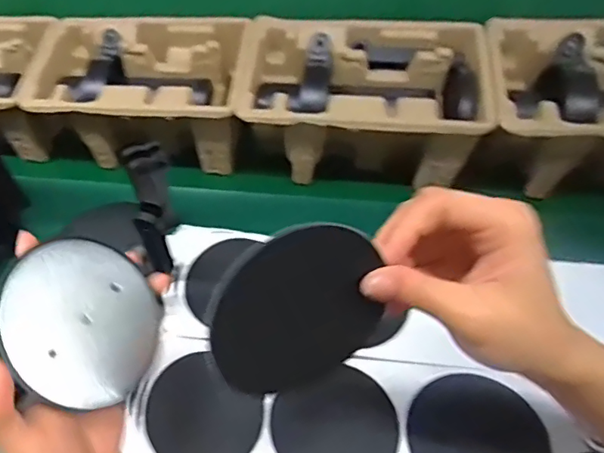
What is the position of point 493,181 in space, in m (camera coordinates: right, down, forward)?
(0.183, -0.043, 0.580)

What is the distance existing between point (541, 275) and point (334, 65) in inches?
13.65

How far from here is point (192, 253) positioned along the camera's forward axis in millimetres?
487

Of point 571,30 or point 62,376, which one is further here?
point 571,30

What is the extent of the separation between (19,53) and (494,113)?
49.6cm

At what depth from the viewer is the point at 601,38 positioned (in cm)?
55.3

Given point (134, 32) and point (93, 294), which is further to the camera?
point (134, 32)

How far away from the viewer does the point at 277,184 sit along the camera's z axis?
0.584 m

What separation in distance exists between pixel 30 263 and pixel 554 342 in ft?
0.909

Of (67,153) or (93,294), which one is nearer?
(93,294)

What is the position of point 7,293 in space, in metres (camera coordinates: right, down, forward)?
(-0.157, 0.036, 0.254)

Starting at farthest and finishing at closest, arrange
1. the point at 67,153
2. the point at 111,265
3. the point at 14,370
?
the point at 67,153, the point at 111,265, the point at 14,370

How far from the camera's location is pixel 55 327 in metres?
0.268

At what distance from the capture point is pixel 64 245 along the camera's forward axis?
286 mm

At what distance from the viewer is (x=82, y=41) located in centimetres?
56.9

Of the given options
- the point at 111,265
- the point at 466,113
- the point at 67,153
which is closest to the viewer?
the point at 111,265

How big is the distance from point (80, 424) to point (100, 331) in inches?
2.10

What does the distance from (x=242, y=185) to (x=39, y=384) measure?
14.27 inches

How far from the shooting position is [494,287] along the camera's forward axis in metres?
0.273

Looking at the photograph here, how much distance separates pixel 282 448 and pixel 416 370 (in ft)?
0.393

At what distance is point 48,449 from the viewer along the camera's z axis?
0.238m

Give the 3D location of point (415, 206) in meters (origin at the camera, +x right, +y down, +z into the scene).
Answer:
(0.051, -0.009, 0.268)

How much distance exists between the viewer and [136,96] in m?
0.510
